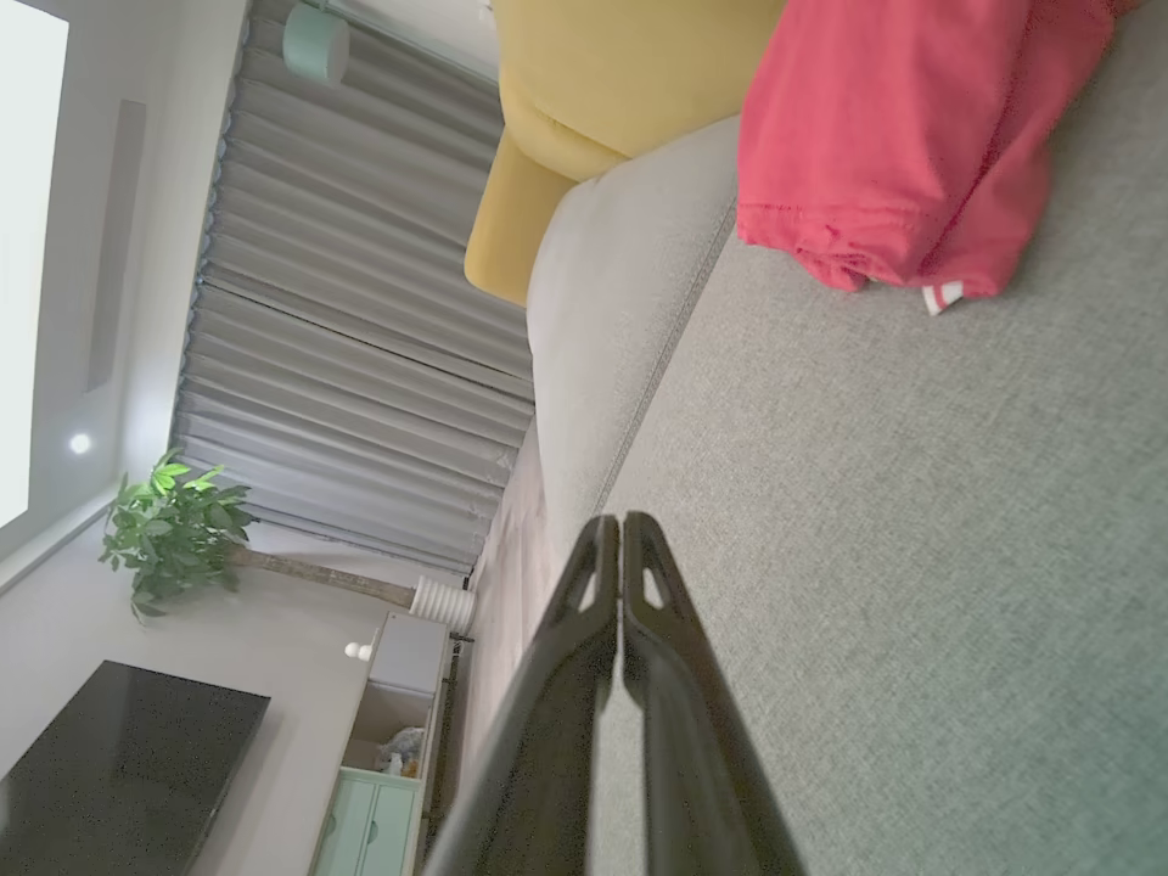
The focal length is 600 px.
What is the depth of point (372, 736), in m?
2.823
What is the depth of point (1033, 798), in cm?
12.2
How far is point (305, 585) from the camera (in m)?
3.543
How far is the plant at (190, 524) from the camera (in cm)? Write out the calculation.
Real size: about 70.6 cm
Opposite edges: (101, 555), (240, 507)
Apparent size = sqrt((240 - 101)^2 + (555 - 507)^2) = 147 px
Distance = focal length * real size / apparent size = 600 * 70.6 / 147 = 288.2 cm
